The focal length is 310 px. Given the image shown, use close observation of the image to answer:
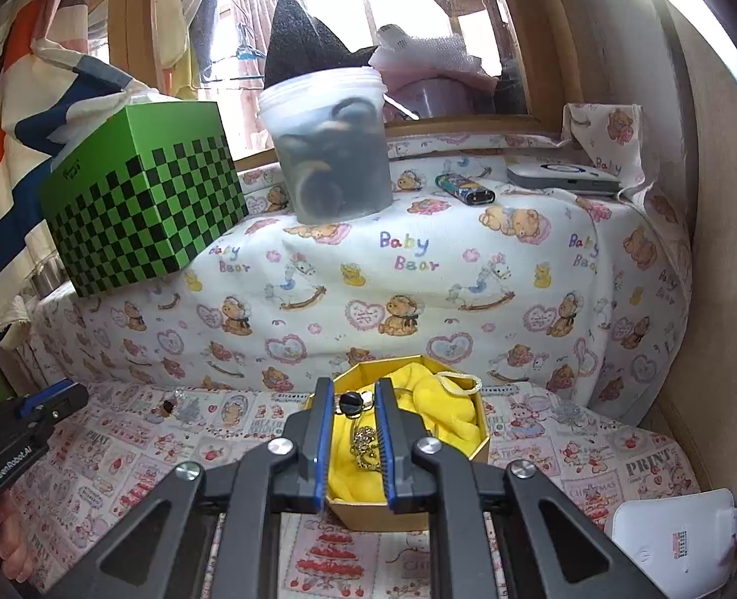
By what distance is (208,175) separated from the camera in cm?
23.0

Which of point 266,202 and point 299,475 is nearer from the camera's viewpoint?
point 299,475

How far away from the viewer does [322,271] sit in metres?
0.21

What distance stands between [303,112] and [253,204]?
0.505 feet

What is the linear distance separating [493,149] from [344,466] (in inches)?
11.47

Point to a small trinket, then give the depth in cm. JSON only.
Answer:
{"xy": [167, 405], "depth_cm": 25.7}

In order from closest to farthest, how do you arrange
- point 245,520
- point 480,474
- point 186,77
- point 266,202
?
1. point 245,520
2. point 480,474
3. point 266,202
4. point 186,77

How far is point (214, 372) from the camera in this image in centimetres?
27.7

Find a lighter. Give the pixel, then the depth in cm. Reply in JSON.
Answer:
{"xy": [464, 188], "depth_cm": 20.1}

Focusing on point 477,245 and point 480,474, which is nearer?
point 480,474

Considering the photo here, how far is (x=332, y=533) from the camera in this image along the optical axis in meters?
0.15

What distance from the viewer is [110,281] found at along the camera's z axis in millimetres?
203

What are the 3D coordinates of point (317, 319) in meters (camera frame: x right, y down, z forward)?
(-0.038, 0.015, 0.229)

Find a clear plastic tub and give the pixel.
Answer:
(331, 153)

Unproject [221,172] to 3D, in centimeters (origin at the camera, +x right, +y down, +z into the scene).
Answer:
(-13.7, -12.1, 25.0)

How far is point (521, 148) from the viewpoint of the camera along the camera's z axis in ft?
0.81

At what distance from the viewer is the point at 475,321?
0.21m

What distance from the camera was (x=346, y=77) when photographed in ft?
0.52

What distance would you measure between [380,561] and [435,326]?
0.17 metres
